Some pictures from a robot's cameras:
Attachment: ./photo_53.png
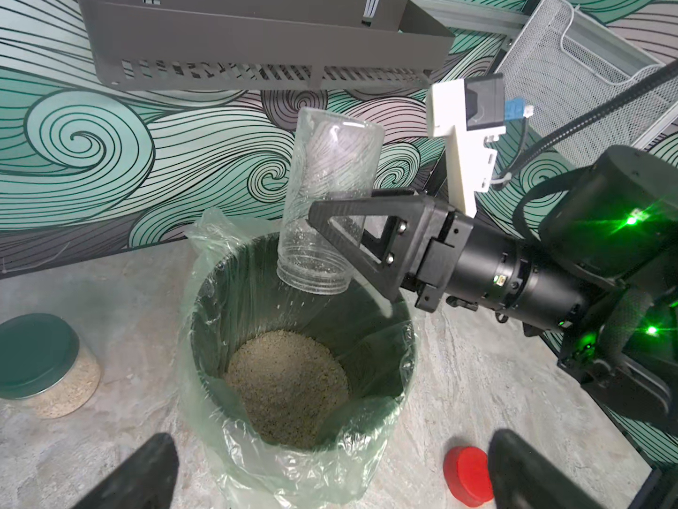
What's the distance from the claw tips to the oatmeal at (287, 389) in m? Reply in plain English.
About 0.361 meters straight-line.
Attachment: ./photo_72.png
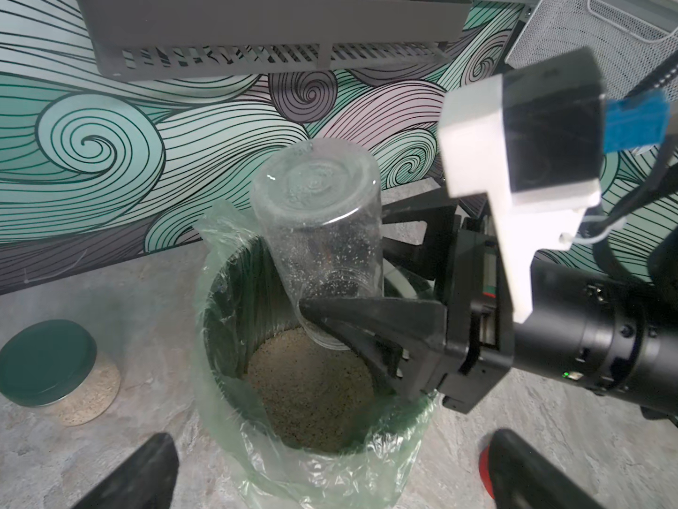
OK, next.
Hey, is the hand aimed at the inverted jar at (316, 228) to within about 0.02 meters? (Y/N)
N
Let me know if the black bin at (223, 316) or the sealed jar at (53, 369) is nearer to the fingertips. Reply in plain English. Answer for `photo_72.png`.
Nearer: the black bin
